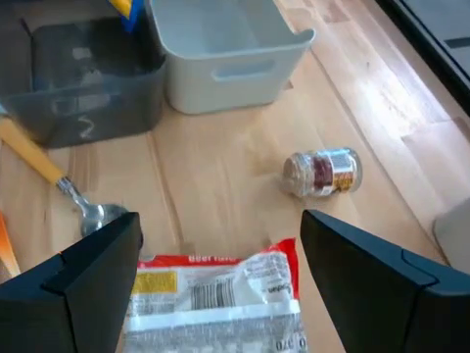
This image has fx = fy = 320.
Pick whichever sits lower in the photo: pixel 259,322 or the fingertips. pixel 259,322
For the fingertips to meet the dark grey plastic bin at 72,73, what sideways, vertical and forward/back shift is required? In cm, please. left by 14.7 cm, then up by 3.8 cm, then forward by 26.5 cm
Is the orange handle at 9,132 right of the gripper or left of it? left
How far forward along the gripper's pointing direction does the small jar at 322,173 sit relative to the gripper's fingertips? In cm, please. 15.3 cm
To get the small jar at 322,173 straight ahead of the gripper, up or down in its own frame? down
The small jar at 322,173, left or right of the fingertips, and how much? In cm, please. right by 9.2 cm
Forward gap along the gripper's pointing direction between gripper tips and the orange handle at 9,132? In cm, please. 19.7 cm
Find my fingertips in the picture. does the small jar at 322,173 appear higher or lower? higher
